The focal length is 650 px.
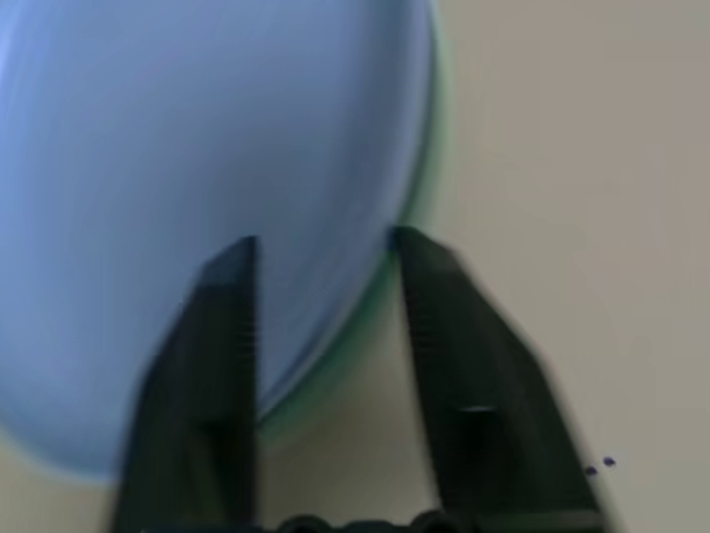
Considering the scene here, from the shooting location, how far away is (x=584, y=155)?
0.551 feet

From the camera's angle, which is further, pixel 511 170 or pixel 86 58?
pixel 86 58

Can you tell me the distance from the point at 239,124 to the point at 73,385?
0.098 metres

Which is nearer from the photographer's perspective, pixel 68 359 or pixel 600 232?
pixel 600 232

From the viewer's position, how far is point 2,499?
0.744ft

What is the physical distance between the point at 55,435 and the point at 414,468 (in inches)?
4.20

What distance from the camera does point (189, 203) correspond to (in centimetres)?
19.5

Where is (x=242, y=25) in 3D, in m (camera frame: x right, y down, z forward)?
(-0.035, -0.074, 0.192)

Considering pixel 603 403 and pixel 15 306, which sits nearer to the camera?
pixel 603 403

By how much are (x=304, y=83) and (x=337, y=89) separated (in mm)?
11

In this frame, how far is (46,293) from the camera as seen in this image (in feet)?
0.661

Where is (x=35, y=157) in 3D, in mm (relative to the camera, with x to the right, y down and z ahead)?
(-107, -37, 204)

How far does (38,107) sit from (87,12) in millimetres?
37

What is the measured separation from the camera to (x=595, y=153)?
0.548 feet

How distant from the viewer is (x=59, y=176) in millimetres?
202

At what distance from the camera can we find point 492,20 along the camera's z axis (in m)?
0.176

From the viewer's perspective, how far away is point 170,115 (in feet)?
0.651

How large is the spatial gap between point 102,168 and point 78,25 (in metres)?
0.054

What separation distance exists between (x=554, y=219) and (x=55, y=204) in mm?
151

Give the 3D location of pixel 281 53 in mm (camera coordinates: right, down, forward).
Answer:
(-22, -64, 188)

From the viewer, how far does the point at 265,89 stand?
0.190m
